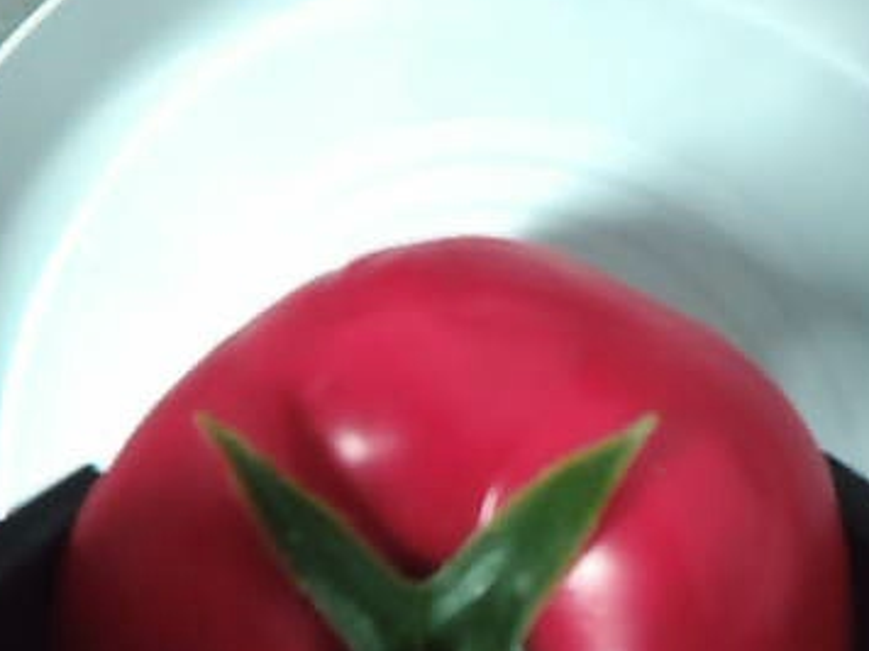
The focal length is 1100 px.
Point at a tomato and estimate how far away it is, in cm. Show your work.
Location: (418, 403)
Opposite edges: (76, 527), (840, 527)
Apparent size = 840 - 76 = 764 px
Actual size ≈ 6.5 cm
Distance from the camera = focal length × actual size / apparent size = 1100 × 6.5 / 764 = 9.4 cm
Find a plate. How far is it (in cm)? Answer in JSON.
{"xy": [635, 49], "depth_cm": 15.1}
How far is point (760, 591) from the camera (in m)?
0.08
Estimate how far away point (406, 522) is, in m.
0.08
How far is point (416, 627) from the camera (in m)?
0.08
